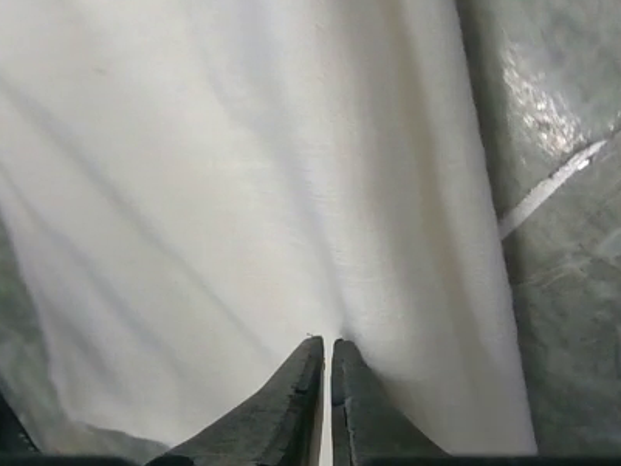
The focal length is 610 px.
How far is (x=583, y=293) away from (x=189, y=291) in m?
0.132

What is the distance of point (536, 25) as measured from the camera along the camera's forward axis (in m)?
0.109

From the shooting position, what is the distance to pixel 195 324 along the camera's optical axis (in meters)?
0.213

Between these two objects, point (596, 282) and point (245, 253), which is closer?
point (596, 282)

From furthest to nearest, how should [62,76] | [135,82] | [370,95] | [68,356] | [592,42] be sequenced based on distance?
[68,356] > [62,76] > [135,82] > [370,95] > [592,42]

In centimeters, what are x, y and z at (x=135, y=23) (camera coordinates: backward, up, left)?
(-18.2, 6.0, 5.0)

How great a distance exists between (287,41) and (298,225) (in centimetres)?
4.7

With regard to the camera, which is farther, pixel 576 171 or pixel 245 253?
pixel 245 253

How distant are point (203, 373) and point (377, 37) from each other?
14.2 cm

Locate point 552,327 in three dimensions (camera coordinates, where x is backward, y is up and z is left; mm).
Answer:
(-124, -20, -51)

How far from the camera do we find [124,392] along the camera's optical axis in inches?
10.75

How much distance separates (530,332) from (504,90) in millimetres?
51

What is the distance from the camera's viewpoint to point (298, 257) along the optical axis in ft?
0.538

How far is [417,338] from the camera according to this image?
0.439ft

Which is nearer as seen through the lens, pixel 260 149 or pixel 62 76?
pixel 260 149

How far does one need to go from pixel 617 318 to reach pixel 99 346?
0.223m

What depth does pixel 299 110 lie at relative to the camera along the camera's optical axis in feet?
0.452

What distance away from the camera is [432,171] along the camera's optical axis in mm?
129

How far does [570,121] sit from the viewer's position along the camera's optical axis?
0.110m

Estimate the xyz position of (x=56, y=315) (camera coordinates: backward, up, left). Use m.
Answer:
(-0.291, -0.039, 0.119)

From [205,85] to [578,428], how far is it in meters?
0.128

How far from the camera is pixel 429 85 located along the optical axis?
4.89 inches

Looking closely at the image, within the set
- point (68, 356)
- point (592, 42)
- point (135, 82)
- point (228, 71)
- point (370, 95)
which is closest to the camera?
point (592, 42)
